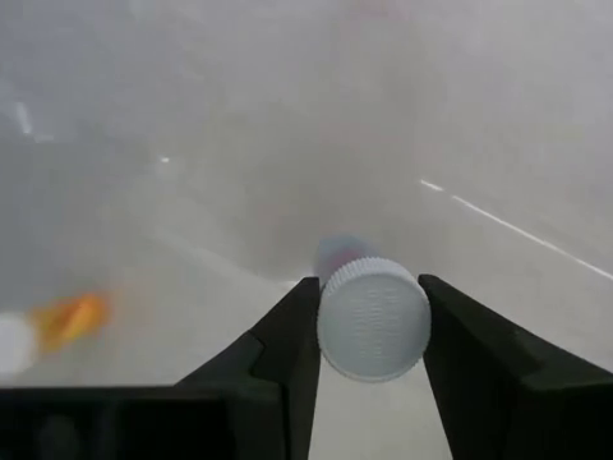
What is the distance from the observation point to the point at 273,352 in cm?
6.7

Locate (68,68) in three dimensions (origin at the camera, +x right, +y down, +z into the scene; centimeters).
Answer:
(-13.6, -9.3, 24.6)

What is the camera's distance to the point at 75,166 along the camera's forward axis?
0.817ft

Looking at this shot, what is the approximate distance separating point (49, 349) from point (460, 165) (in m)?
0.220

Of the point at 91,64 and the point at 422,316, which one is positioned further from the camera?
the point at 91,64

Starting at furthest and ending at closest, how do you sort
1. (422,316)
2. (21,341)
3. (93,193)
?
(93,193) → (21,341) → (422,316)

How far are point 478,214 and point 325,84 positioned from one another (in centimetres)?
10.9

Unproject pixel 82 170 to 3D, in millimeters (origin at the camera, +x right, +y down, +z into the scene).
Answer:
(-129, -34, 249)

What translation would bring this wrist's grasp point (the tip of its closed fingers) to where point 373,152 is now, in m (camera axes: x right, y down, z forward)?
(0.018, -0.060, 0.116)

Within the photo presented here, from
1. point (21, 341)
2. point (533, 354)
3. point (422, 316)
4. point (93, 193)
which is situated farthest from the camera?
point (93, 193)

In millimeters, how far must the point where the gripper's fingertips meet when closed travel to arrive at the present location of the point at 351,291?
22

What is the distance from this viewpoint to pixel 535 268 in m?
0.214

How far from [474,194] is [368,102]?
76 millimetres

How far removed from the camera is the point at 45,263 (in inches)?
10.03

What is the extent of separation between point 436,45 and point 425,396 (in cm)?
19.2

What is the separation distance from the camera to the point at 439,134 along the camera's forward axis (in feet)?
0.716

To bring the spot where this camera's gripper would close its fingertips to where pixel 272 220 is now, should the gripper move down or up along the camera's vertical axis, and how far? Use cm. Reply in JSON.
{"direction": "up", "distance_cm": 2.4}

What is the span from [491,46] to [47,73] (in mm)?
249

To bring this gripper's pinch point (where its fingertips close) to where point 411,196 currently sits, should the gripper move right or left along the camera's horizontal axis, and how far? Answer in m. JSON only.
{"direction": "right", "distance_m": 0.039}

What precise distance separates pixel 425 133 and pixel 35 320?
0.211m

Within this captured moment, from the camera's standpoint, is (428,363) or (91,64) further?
(91,64)

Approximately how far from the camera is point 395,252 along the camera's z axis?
0.225 meters

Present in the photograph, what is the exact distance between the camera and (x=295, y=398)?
66 millimetres

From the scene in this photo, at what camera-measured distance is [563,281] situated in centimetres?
21.2

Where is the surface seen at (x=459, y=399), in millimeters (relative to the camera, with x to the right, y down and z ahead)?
(30, 33, 78)

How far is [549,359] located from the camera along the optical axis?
0.061 m

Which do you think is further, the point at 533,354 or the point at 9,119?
the point at 9,119
